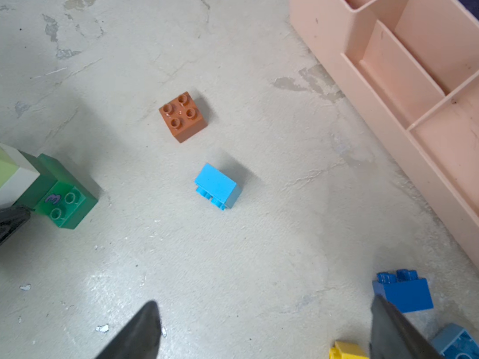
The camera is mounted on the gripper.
Should the dark green brick at <66, 198> be slid right or left to be centred horizontally, assuming the camera doesn't move? Right.
For the mid-blue brick at <464, 357> to reach the dark blue brick at <404, 291>, which vertical direction in the image does it need to move? Up.
In this wrist camera shot, should the cream brick at <16, 181> be moved to the right or to the left to line up with the gripper? Right.
